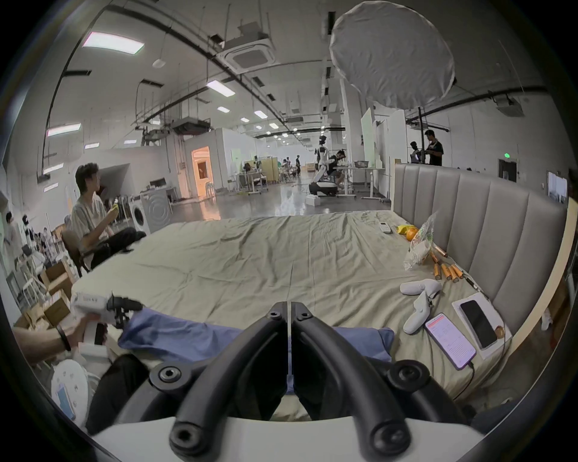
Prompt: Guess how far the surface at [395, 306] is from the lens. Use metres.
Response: 0.382 m

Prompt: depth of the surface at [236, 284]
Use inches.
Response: 21.5 in

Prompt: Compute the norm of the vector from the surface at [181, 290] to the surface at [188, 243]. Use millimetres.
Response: 477 mm

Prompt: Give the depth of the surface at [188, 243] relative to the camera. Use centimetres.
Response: 91.1 cm

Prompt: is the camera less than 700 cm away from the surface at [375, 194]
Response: yes

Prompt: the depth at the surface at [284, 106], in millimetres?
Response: 6467 mm

